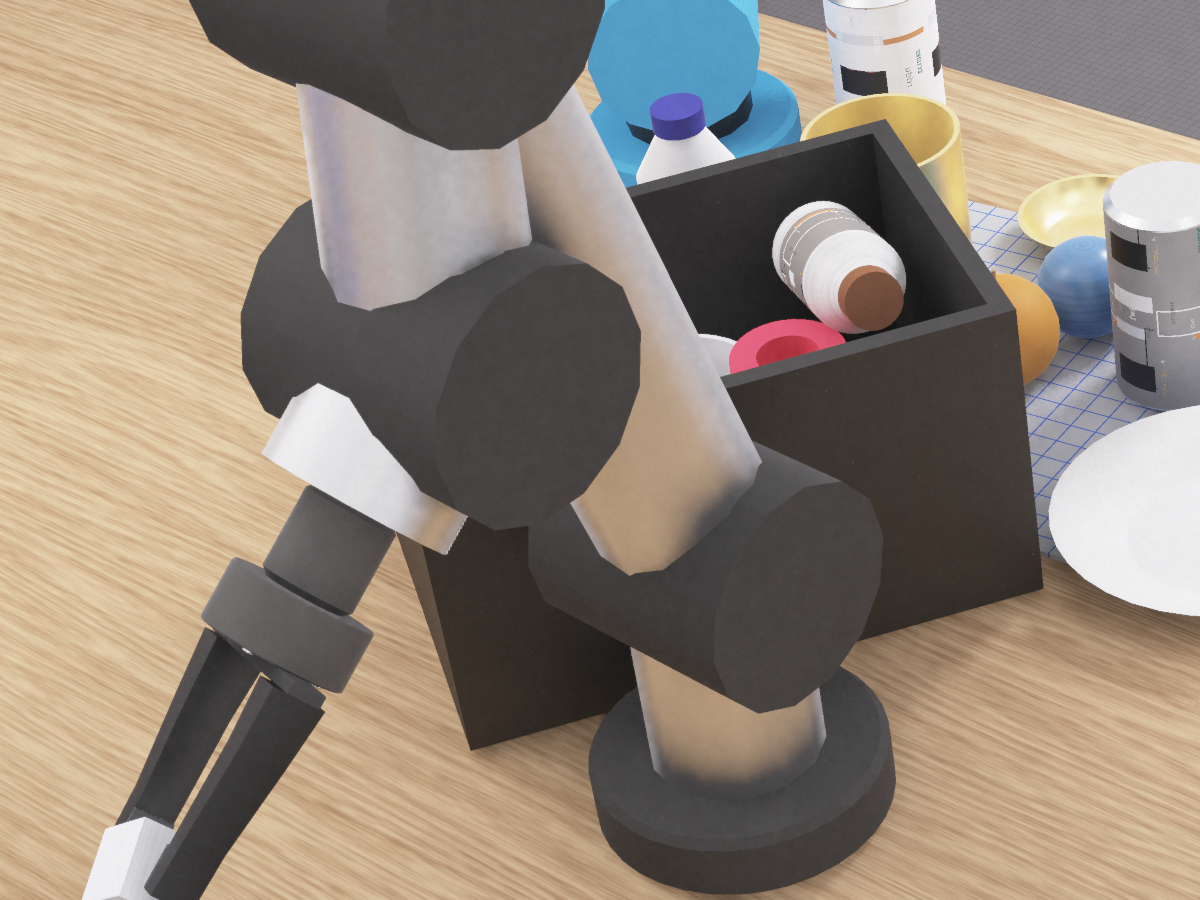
Ranking the bottle near (840, 268) and point (654, 74) by distance from the camera, which comes out farther?
1. point (654, 74) 2. the bottle near (840, 268)
1.
Ranking the ball near (1079, 286) and point (300, 161) by distance from the camera, which comes out farther?
1. point (300, 161) 2. the ball near (1079, 286)
1.
Ranking point (733, 1) and point (448, 54) by distance from the camera, which comes out farther?
1. point (733, 1) 2. point (448, 54)
1.
Ranking point (729, 227) and point (409, 476) by distance from the camera, which comes out farther?
1. point (409, 476) 2. point (729, 227)
2.
